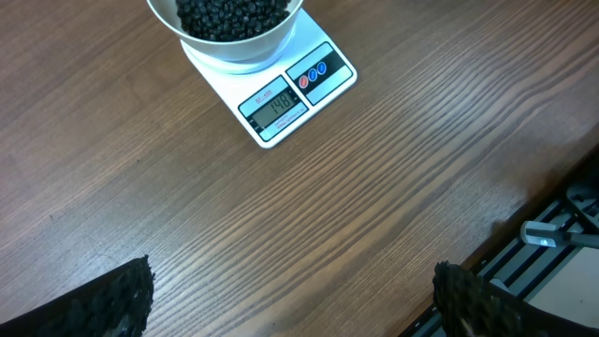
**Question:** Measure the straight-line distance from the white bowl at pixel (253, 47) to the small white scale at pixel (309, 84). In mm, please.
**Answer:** Close to 89 mm.

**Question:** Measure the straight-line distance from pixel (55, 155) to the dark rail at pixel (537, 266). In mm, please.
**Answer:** Close to 590 mm.

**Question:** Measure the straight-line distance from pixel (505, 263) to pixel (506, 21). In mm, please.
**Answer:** Close to 325 mm.

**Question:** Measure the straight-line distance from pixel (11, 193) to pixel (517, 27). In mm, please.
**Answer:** Close to 681 mm.

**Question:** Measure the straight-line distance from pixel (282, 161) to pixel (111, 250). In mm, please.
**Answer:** Close to 222 mm.

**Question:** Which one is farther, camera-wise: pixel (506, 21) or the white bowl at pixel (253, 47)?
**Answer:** Pixel (506, 21) is farther.

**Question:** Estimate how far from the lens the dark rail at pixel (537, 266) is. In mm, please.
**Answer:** Maybe 353 mm.

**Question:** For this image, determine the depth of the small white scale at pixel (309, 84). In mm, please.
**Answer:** The depth is 369 mm.

